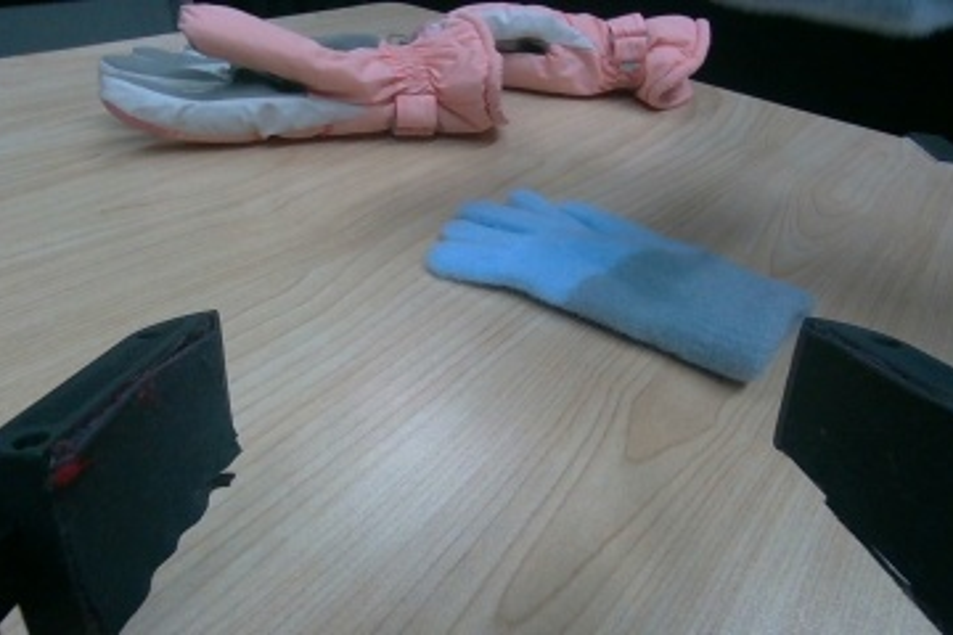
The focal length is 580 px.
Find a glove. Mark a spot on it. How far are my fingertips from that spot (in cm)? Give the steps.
Where the fingertips would meet: pixel (499, 356), depth ≈ 11.4 cm
Glove: pixel (559, 252), depth ≈ 21.7 cm
Forward = object depth - fingertip depth = 21.7 - 11.4 = 10.3 cm
Right of the fingertips ≈ 3.2 cm
Down from the fingertips ≈ -3.2 cm
Straight-line distance = √(forward² + right² + down²) = √(10.3² + 3.2² + (-3.2)²) = 11.3 cm
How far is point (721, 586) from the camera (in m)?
0.131
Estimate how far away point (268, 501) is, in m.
0.140
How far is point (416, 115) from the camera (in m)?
0.302
